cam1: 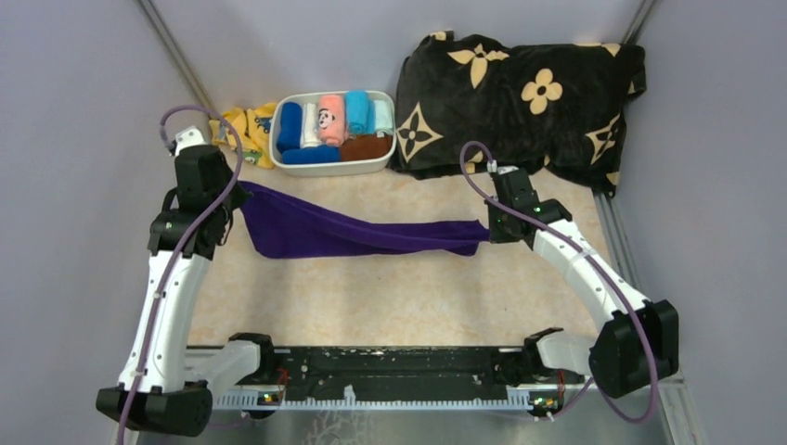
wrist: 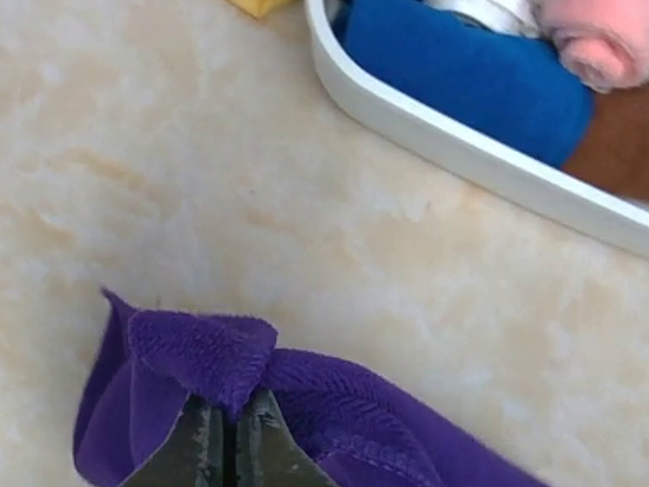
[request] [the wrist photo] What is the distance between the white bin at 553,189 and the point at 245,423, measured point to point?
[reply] 369 millimeters.
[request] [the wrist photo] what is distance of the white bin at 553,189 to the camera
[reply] 451 millimeters.
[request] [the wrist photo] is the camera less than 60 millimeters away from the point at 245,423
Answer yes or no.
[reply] No.
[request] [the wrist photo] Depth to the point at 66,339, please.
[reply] 401 millimeters.
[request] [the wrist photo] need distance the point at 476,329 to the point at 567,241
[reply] 93 millimeters.
